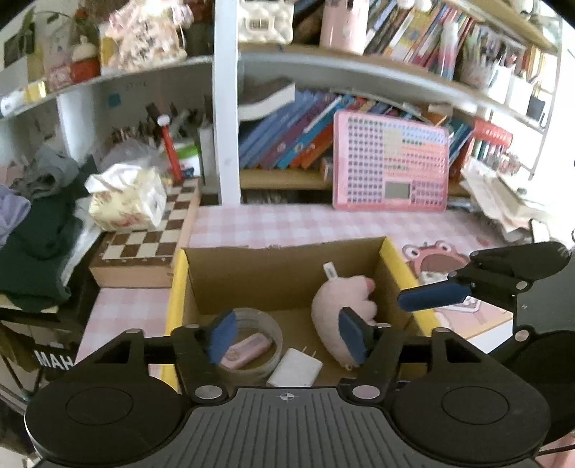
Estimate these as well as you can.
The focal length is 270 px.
What distance separates the surface at (x=362, y=381) from the camera?
Options: 158 mm | 64 mm | 101 mm
Answer:
64 mm
Say the depth of the surface at (x=380, y=449).
Options: 41 mm | 19 mm
Answer:
41 mm
Pick the farther one: the surface at (x=474, y=373) or the surface at (x=376, y=211).
Options: the surface at (x=474, y=373) | the surface at (x=376, y=211)
Answer:
the surface at (x=376, y=211)
Estimate depth: the surface at (x=321, y=98).
Options: 769 mm | 518 mm | 1142 mm | 348 mm
Answer:
518 mm
Could you estimate how far the surface at (x=93, y=329) is from the camera?
Options: 2537 mm | 1244 mm | 610 mm | 299 mm
Answer:
299 mm
